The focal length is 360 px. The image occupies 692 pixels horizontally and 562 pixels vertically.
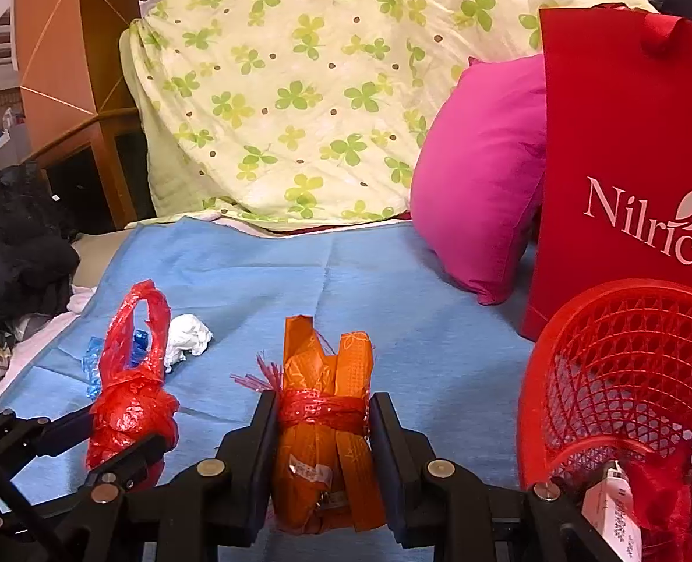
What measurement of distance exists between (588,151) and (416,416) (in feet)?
0.867

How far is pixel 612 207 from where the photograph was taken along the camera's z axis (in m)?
0.216

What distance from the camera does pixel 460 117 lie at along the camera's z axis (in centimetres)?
48.6

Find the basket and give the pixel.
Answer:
[606,336]

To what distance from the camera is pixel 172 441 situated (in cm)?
17.5

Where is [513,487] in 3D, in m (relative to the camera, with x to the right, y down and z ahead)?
(0.127, 0.148, 0.211)

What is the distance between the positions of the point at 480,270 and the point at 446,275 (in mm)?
78

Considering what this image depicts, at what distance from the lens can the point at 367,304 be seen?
1.529 feet

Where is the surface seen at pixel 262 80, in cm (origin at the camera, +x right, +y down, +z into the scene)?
(-23.1, -59.3, 90.9)

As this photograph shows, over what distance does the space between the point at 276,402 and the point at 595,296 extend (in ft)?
0.606

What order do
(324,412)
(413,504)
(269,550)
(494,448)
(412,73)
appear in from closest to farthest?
(413,504) → (324,412) → (269,550) → (494,448) → (412,73)

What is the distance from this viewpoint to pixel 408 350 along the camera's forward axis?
1.208ft

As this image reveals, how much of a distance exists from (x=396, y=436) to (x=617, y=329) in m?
0.194

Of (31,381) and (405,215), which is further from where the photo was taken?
(405,215)

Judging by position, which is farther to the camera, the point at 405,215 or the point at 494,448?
the point at 405,215

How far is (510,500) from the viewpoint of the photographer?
67 millimetres

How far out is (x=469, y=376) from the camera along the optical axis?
0.325 m

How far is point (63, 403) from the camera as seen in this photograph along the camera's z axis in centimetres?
34.6

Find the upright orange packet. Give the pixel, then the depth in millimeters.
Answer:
(324, 447), 94 millimeters
